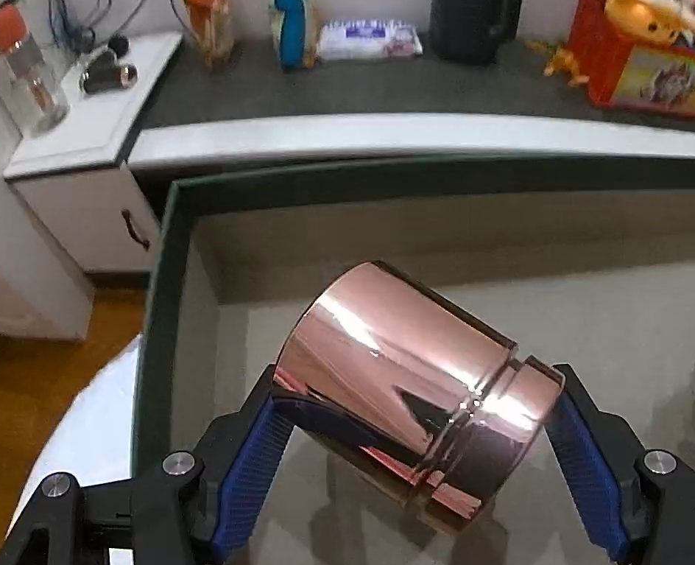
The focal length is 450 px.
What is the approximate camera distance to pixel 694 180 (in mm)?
148

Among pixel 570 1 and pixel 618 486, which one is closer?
pixel 618 486

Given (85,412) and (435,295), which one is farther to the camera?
(85,412)

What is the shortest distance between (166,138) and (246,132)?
148mm

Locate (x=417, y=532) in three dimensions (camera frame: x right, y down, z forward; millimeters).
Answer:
(21, 84, 135)

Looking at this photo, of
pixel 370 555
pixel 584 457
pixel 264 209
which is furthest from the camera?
pixel 264 209

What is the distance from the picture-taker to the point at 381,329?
0.09 meters

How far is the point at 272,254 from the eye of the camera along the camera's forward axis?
0.17 meters

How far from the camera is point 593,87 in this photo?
70.3 centimetres

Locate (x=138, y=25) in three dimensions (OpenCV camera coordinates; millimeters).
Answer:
(-485, -548, 811)

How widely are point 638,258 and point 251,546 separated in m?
0.20

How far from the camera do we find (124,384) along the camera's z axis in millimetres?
174

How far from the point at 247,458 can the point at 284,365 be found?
0.85 inches

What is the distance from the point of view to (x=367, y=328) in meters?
0.09

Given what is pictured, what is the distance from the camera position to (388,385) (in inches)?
3.39

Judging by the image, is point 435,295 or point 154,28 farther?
point 154,28

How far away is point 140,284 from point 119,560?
3.268 ft

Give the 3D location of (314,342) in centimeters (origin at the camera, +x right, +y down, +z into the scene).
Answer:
(-0.7, 1.2, 9.3)

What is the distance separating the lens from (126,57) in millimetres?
798

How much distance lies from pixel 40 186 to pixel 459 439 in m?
0.90

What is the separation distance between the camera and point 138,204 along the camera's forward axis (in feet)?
2.51

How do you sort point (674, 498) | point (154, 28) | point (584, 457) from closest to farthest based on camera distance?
1. point (674, 498)
2. point (584, 457)
3. point (154, 28)

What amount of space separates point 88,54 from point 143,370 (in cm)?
104.1
